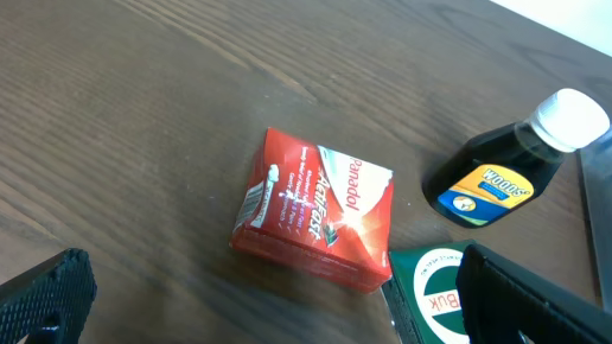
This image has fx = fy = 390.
Suppose someone pokes the small dark bottle seen at column 498, row 171 so it slides right in the picture; does it go away from the centre or toward the centre of the frame?
=> away from the centre
Hooking the small dark bottle seen at column 498, row 171 and towing it rightward across the picture would take it which way, away from the centre or toward the centre?
=> away from the centre
